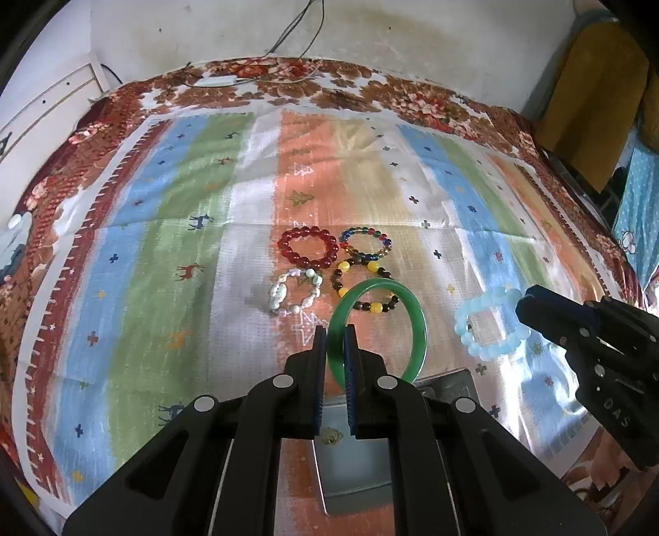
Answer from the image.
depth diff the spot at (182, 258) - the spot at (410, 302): 12.0 centimeters
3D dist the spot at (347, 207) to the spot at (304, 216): 6.8 centimeters
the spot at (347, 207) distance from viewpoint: 36.8 centimeters
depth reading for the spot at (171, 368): 19.5 centimeters
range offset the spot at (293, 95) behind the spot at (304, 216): 26.3 centimeters
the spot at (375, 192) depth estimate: 39.9 centimeters
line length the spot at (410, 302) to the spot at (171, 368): 22.2 centimeters
